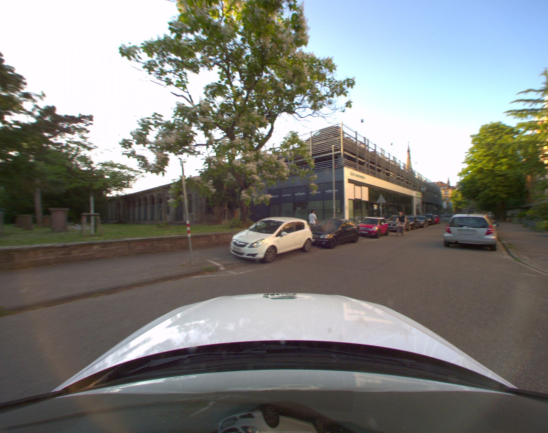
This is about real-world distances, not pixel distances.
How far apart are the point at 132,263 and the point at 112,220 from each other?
53.3 meters

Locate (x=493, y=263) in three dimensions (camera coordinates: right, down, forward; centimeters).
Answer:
(705, 147, 653)

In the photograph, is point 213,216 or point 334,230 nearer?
point 334,230

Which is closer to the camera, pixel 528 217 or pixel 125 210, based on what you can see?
pixel 528 217

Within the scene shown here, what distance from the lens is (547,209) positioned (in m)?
15.5

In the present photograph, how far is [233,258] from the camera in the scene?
745 centimetres

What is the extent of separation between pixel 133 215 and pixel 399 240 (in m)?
44.7

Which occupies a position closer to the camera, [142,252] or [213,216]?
[142,252]

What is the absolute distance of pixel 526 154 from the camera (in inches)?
758

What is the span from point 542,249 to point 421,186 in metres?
38.6

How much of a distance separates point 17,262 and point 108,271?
2.59m

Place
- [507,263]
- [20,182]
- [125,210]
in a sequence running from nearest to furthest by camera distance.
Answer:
[507,263] → [20,182] → [125,210]

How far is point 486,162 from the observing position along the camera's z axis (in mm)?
33626

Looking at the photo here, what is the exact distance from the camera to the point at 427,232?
1762 cm

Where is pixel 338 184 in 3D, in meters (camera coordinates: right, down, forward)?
(5.88, -2.88, 18.70)

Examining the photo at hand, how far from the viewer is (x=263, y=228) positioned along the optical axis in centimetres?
848

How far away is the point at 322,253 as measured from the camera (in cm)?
891

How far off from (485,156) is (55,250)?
5140cm

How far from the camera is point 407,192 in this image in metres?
33.4

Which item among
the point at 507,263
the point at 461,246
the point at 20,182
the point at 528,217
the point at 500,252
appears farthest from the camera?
the point at 528,217

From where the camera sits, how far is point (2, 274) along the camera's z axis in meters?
5.42

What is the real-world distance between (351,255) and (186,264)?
5.92 metres

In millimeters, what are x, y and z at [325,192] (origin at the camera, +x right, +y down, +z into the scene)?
(4898, -2227, 19514)
